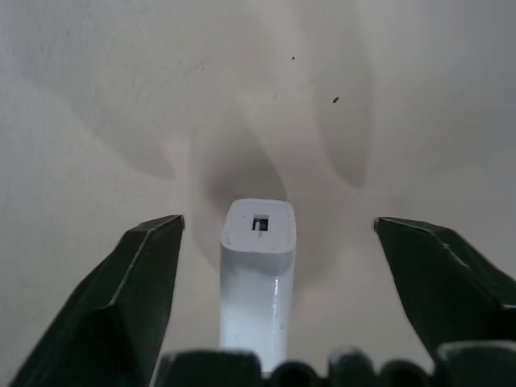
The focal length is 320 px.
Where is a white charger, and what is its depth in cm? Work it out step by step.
Position in the image: (259, 231)
Endpoints: (220, 284), (292, 286)
Size in pixels = sqrt((292 - 220)^2 + (286 - 284)^2) = 72 px
Real size: about 2.1 cm
Distance = focal length * real size / size in pixels = 320 * 2.1 / 72 = 9.3 cm
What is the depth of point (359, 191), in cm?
12.2
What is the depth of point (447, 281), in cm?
7.0
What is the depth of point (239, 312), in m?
0.095
